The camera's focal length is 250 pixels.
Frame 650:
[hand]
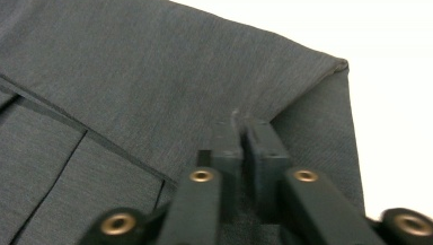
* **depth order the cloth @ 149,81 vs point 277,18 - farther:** point 277,18
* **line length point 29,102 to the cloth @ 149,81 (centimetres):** 8.7
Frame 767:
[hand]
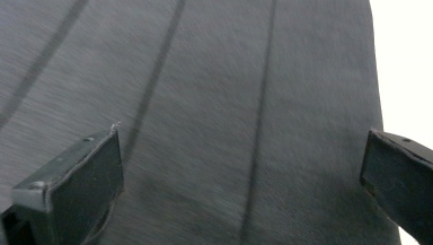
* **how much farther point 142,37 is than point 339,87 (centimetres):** 2.2
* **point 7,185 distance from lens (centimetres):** 9.4
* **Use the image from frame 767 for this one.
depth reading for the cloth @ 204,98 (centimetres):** 11.7
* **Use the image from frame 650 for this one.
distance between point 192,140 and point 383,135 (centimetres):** 12.5
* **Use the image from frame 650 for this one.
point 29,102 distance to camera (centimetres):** 17.4
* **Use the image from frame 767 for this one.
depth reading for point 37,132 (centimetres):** 10.6
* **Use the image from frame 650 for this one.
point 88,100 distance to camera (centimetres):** 16.9
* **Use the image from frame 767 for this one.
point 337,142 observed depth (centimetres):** 10.3
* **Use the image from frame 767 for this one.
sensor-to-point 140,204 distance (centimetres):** 9.5
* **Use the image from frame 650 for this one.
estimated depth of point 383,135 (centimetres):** 16.0
